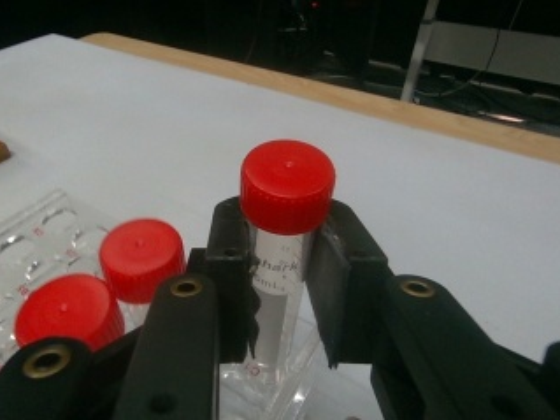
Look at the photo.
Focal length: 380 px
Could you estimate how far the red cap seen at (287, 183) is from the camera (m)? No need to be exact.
0.07 metres.
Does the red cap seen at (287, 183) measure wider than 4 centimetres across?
No.
